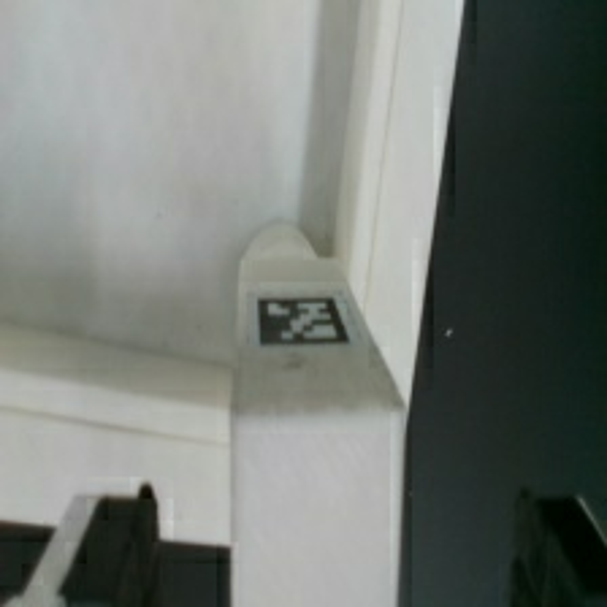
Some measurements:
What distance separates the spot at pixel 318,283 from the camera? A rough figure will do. 12 cm
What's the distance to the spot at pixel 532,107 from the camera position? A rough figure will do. 18 cm
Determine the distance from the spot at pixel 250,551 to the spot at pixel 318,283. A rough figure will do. 5 cm
